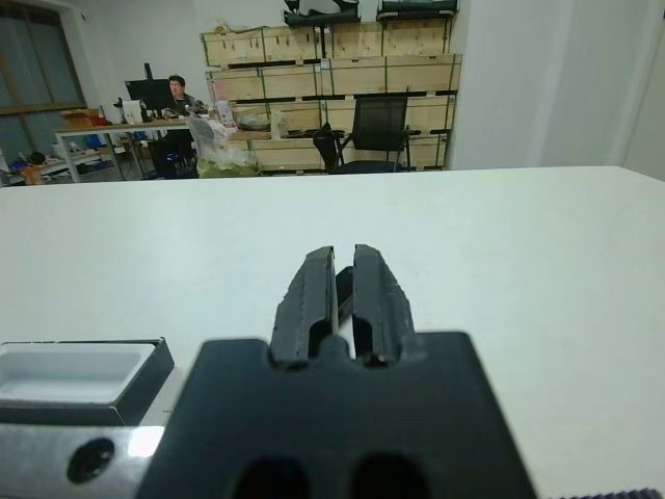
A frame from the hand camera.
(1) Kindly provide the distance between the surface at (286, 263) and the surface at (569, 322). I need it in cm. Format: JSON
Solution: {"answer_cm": 24}
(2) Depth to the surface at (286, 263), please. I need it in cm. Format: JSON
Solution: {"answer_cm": 31}
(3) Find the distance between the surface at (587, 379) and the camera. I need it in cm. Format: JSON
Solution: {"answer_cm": 17}
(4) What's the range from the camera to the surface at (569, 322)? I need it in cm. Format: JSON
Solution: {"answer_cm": 22}
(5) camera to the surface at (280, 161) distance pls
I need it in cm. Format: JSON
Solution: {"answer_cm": 253}
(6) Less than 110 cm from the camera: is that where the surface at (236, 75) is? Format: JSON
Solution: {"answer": false}
